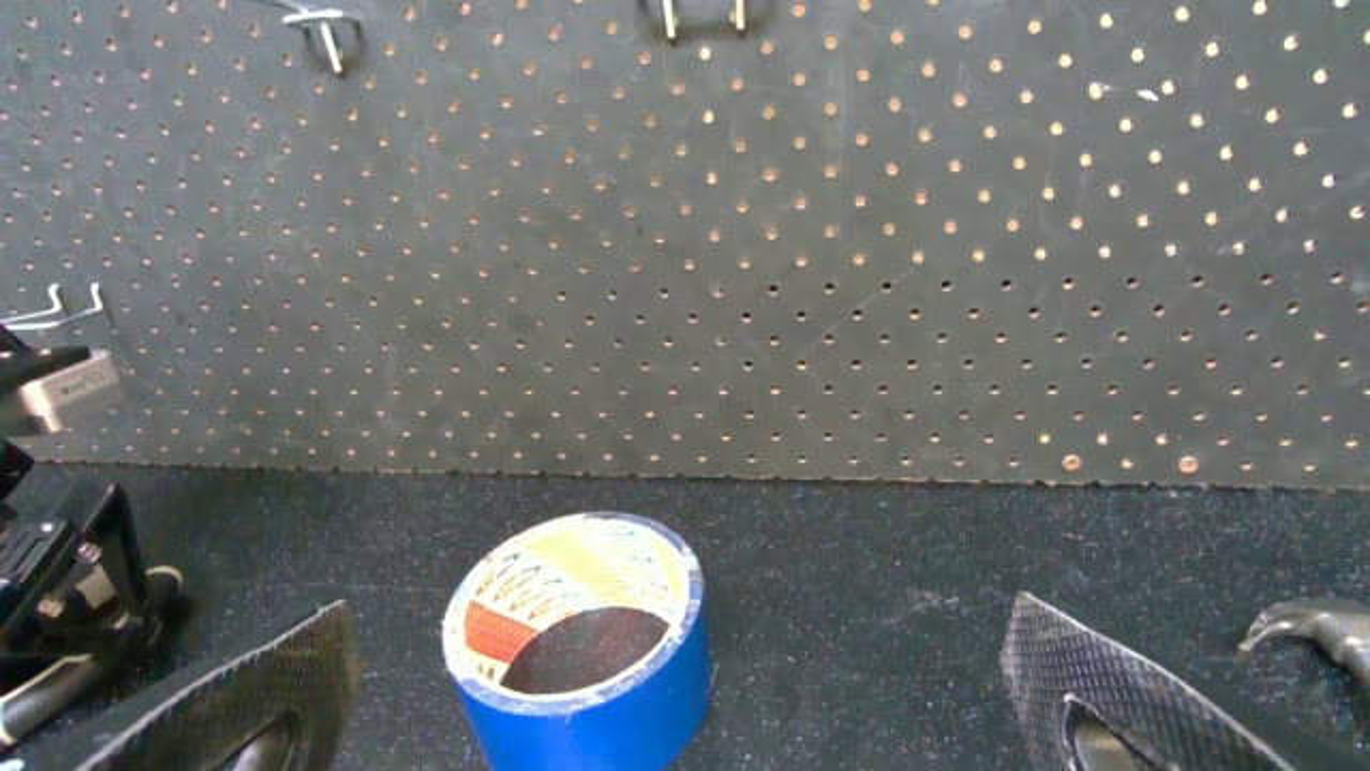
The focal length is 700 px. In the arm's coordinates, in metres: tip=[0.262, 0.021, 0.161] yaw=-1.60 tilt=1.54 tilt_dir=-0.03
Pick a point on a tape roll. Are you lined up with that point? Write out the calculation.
Tape roll: pixel (572, 624)
Going straight down, the gripper lands: below the image
Gap right in the image ≈ -0.060 m
Gap up in the image ≈ 0.132 m
Image right, in the arm's axes = (cos(yaw), sin(yaw)) = (cos(-1.60), sin(-1.60)) = (-0.029, -1.000)
Image up, in the arm's axes = (-sin(yaw), cos(yaw)) = (1.000, -0.029)
Move = gap right × image right + gap up × image up = -0.060 × (-0.029, -1.000) + 0.132 × (1.000, -0.029) = (0.134, 0.056) m
New position = tip + move = (0.262, 0.021) + (0.134, 0.056) = (0.396, 0.077) m
Distance to move = √(0.134² + 0.056²) = 0.145 m
Lined up (within 0.02 m)? 0.145 ≥ 0.02, so no
